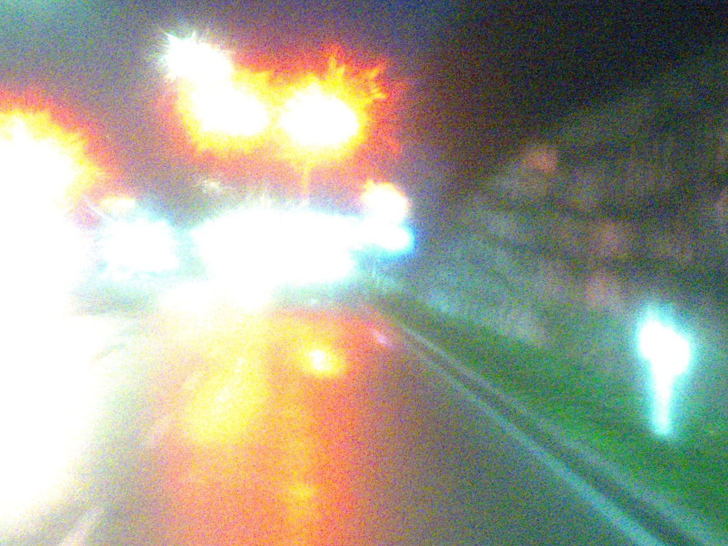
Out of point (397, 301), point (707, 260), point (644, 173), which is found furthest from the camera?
point (397, 301)

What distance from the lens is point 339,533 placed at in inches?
414

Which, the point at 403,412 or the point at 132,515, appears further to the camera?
the point at 403,412

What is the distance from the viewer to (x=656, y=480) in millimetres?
12260

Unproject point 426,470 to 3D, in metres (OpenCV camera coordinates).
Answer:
(0.43, 1.37, 13.46)

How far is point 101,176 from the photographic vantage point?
78.1 meters

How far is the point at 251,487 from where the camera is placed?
1268cm

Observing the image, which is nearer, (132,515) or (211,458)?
(132,515)

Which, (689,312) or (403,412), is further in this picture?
(403,412)

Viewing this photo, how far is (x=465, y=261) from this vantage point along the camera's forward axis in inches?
2727

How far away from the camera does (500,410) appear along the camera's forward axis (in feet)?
63.3

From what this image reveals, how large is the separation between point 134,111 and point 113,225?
466 cm

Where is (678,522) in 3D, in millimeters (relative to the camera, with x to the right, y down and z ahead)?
(1809, 1423, 11089)

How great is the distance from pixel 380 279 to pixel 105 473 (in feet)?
184

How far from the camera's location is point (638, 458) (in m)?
13.7

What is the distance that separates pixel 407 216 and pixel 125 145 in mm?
14696

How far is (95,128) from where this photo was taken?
7811cm

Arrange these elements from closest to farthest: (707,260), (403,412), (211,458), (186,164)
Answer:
1. (211,458)
2. (707,260)
3. (403,412)
4. (186,164)

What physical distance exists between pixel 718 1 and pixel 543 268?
20.9ft

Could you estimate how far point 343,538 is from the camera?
10.3 meters

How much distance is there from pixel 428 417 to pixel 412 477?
5.16m

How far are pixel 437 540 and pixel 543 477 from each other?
350cm

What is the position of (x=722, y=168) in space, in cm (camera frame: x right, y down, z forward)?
(296, -86, 1593)
